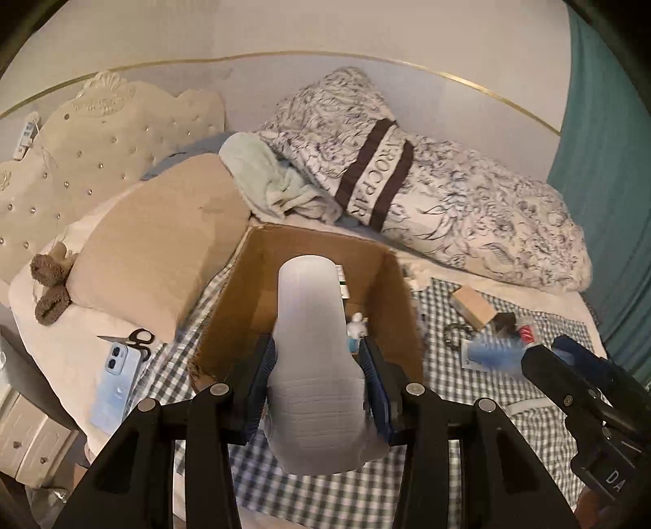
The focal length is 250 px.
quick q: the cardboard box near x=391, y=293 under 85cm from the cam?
Yep.

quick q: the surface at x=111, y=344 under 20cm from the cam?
Nope.

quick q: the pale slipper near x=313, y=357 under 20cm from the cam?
Yep.

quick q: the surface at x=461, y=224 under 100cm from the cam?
Yep.

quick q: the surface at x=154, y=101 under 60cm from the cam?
Nope.

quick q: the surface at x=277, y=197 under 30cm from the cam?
Nope.

